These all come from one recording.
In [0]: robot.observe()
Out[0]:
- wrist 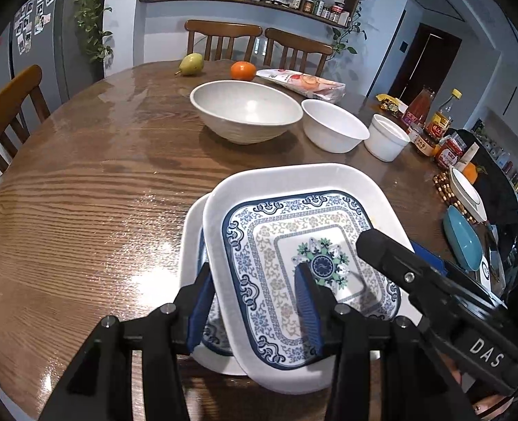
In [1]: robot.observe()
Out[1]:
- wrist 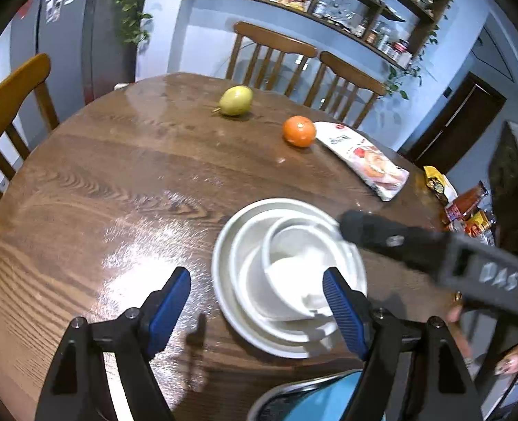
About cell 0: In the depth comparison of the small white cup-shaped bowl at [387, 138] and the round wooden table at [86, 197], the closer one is the round wooden table.
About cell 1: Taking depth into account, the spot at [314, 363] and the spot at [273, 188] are 22.0 centimetres apart.
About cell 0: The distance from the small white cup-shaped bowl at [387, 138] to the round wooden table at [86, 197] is 42.6 centimetres.
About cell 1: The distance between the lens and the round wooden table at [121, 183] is 21.1 centimetres.
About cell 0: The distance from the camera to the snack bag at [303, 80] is 40.5 centimetres.
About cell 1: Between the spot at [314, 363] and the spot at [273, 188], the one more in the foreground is the spot at [314, 363].
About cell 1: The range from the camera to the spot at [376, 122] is 124.5 centimetres.
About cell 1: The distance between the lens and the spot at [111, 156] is 22.7 centimetres.
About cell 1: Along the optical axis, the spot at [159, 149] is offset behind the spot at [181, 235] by 5.7 centimetres.
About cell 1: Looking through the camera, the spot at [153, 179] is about 22.9 centimetres away.
